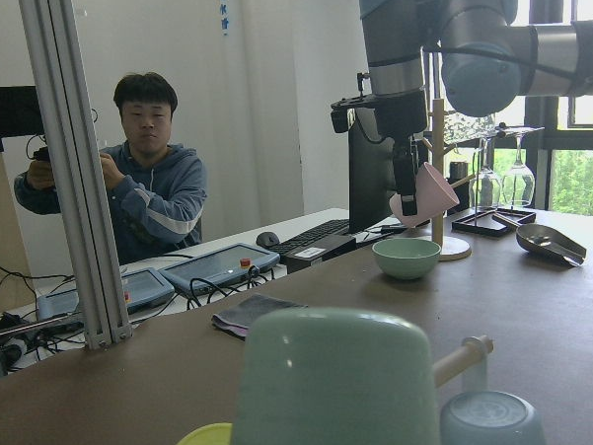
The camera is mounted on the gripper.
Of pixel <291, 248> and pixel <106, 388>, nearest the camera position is pixel <106, 388>.
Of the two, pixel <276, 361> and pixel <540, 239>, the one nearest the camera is pixel <276, 361>.
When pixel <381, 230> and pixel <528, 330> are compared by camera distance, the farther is pixel <381, 230>.
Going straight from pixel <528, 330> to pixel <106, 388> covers 24 inches.
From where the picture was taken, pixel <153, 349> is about 28 inches away.
